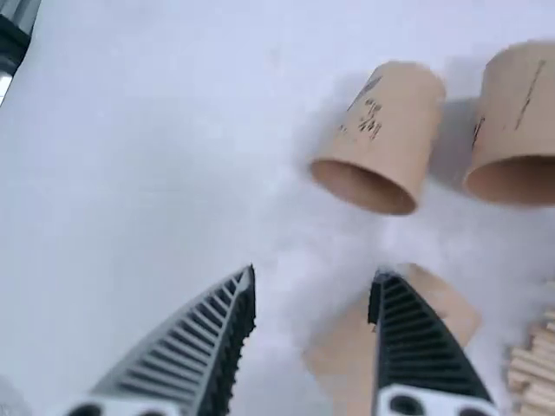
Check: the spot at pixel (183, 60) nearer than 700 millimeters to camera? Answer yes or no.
Yes

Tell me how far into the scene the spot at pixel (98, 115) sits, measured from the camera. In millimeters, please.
324

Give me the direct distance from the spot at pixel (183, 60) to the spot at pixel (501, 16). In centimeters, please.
23.4

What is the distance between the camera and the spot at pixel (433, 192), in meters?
0.257

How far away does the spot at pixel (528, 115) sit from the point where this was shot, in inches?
7.9

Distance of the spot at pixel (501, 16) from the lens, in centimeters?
27.1

